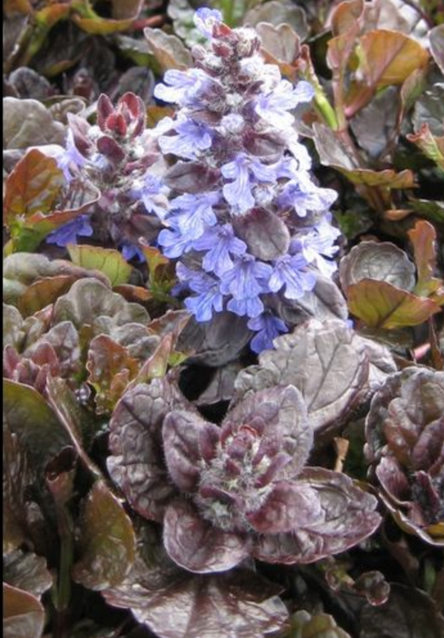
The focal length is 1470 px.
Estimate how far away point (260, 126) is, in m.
0.46
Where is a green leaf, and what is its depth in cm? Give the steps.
Position in the image: (104, 541)
Endpoints: (102, 589), (104, 484)
Apparent span = √((104 - 102)² + (589 - 484)²) = 105 px
Real span ≈ 3.0 cm
Depth = focal length × real span / apparent span = 1470 × 3.0 / 105 = 42.0 cm
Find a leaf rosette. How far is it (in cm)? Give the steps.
Position in the image: (233, 479)
Endpoints: (111, 434), (371, 532)
Apparent span = √((371 - 111)² + (532 - 434)²) = 278 px
Real span ≈ 8.0 cm
Depth = focal length × real span / apparent span = 1470 × 8.0 / 278 = 42.3 cm
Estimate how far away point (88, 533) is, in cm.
42.6
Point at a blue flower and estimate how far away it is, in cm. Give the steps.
Position in the image: (319, 246)
Endpoints: (321, 273), (326, 214)
Apparent span = √((326 - 321)² + (273 - 214)²) = 59 px
Real span ≈ 1.9 cm
Depth = focal length × real span / apparent span = 1470 × 1.9 / 59 = 47.3 cm
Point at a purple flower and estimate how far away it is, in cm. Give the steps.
Position in the image: (244, 181)
Endpoints: (234, 213), (256, 158)
Apparent span = √((256 - 234)² + (213 - 158)²) = 59 px
Real span ≈ 1.8 cm
Depth = focal length × real span / apparent span = 1470 × 1.8 / 59 = 44.8 cm
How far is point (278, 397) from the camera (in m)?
0.43
